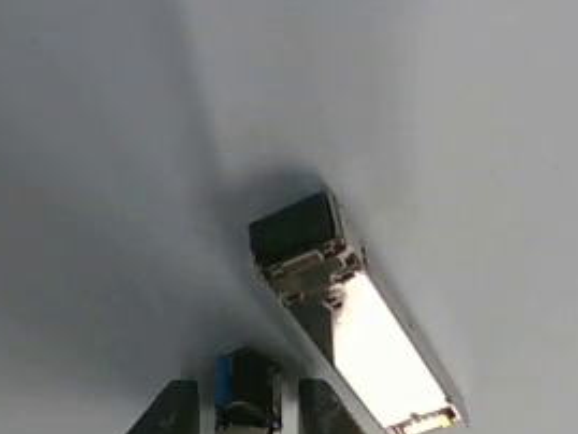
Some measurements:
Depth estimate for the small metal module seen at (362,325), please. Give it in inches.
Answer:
5.2 in.
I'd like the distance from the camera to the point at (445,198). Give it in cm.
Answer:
12.0 cm.
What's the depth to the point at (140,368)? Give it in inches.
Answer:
5.5 in.
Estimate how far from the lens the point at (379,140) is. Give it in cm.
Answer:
11.4 cm.
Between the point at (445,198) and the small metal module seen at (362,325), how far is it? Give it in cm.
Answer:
2.5 cm.
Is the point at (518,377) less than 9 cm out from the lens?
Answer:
No.
